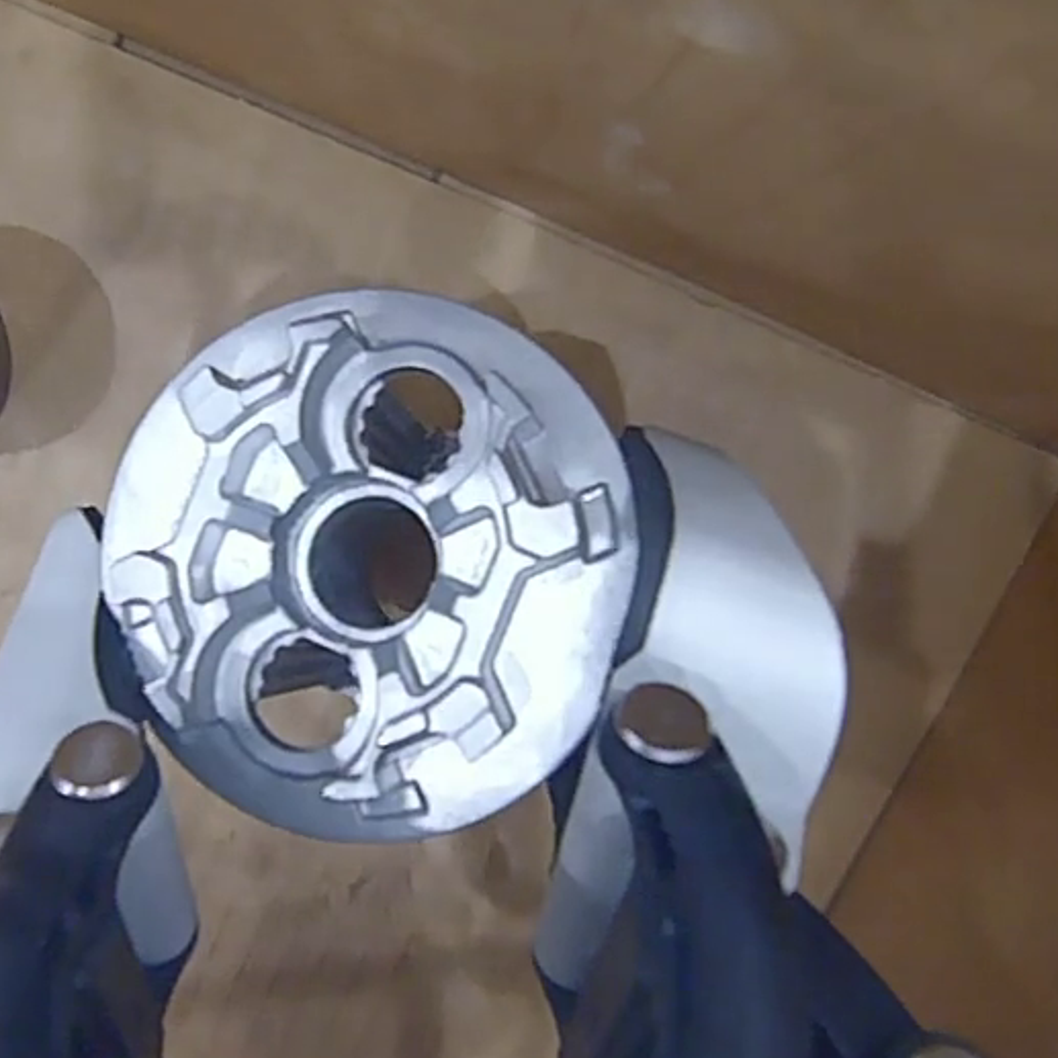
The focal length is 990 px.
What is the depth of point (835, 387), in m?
0.16
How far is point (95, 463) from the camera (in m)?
0.17
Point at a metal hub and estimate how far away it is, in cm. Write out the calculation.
Position in the image: (312, 522)
Opposite edges: (273, 311), (487, 816)
Size in the image = sqrt((487 - 273)^2 + (816 - 311)^2) = 548 px
Physical size: about 5.5 cm
Distance from the camera = focal length * physical size / size in the image = 990 * 5.5 / 548 = 9.9 cm
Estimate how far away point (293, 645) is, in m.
0.10
